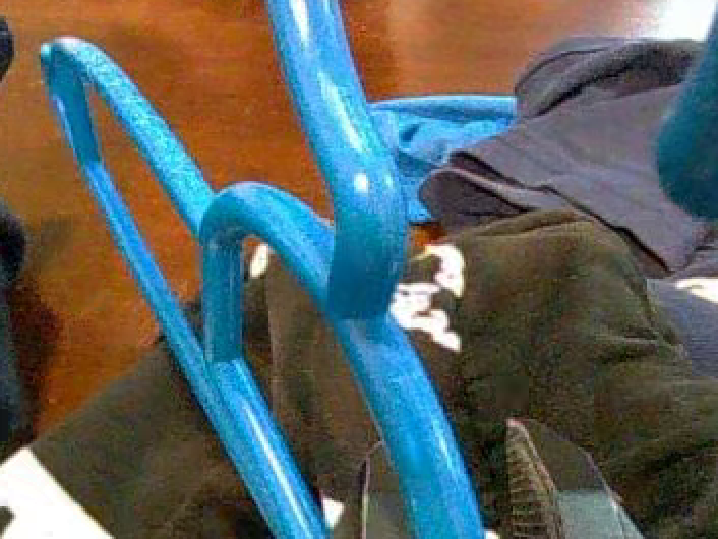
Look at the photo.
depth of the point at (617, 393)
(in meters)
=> 0.150 metres
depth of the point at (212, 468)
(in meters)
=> 0.186 metres
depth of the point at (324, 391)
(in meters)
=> 0.157 metres
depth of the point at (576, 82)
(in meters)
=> 0.333 metres
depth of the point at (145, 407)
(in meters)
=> 0.196 metres
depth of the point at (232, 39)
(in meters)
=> 0.493 metres
